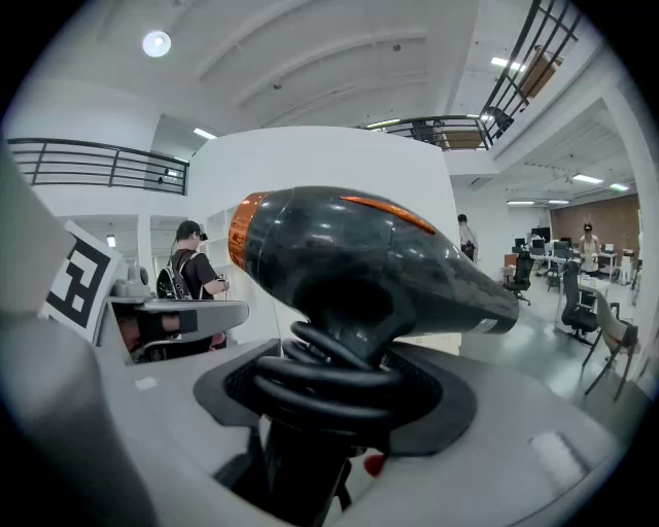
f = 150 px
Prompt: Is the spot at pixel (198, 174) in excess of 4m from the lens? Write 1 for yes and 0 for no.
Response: 0

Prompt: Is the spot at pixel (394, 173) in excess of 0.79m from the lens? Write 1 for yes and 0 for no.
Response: 1

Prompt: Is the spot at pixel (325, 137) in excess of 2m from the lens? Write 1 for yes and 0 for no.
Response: 0

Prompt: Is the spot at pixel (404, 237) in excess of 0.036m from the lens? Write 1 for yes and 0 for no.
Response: 1

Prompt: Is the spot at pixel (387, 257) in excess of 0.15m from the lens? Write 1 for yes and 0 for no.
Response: 0

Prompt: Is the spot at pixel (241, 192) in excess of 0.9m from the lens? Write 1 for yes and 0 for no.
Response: 1

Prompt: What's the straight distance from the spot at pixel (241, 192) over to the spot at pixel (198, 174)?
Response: About 1.40m.

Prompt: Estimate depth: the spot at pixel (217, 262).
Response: About 1.62m.

